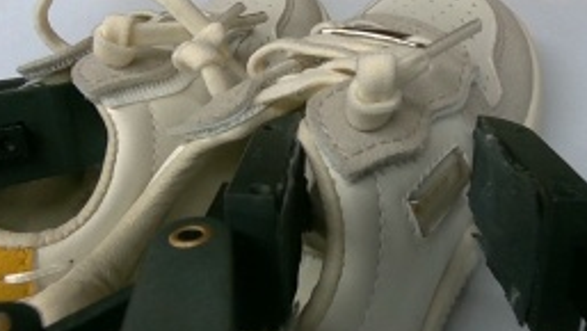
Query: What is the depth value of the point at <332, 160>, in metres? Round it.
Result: Approximately 0.08 metres
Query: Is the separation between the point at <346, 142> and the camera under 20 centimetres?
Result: Yes
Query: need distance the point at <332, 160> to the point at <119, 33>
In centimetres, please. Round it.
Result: Approximately 5 centimetres
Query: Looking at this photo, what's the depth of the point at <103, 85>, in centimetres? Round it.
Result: Approximately 10 centimetres
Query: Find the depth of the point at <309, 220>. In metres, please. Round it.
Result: Approximately 0.08 metres
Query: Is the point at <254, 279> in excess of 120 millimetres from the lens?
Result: No
